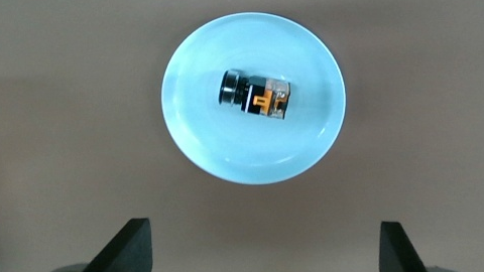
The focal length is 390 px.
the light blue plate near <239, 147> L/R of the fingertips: left
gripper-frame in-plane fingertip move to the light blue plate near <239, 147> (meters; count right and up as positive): -0.047, -0.034
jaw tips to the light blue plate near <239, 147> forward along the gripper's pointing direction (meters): 0.259
